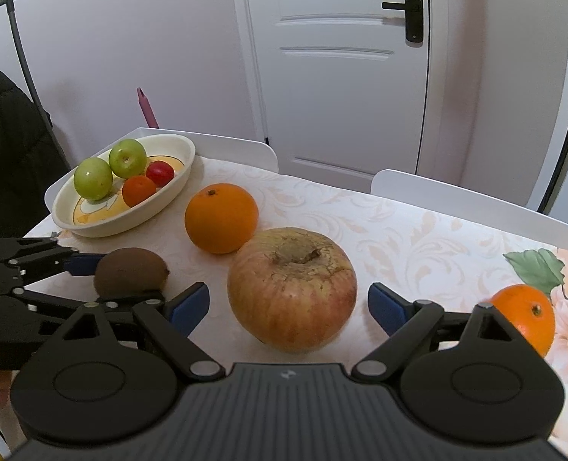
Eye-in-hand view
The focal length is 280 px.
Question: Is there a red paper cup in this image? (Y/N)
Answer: N.

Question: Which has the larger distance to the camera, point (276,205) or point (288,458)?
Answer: point (276,205)

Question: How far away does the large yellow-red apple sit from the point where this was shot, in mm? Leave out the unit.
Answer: 113

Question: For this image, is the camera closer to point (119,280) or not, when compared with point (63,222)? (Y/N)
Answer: Y.

